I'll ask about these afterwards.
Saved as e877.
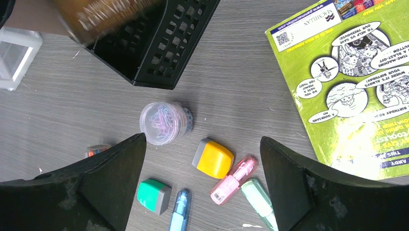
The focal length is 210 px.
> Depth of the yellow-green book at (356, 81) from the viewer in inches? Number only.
8.4
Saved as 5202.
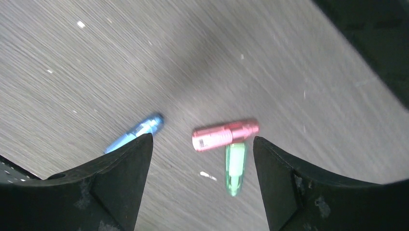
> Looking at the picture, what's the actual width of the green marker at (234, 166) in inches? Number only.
1.0
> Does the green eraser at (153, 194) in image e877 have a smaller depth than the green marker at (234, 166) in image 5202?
no
